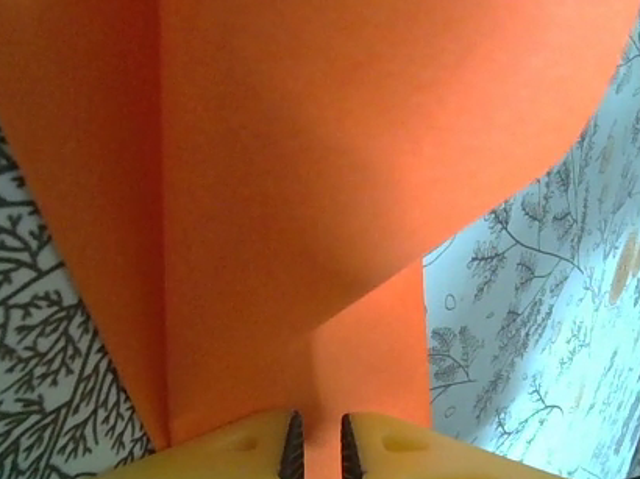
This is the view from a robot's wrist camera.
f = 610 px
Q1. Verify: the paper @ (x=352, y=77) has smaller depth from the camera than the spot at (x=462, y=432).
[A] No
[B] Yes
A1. [B]

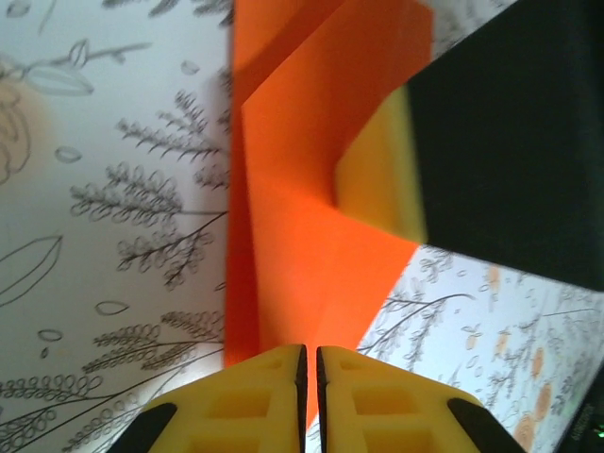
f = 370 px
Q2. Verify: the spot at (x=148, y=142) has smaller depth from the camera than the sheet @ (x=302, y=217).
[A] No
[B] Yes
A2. [B]

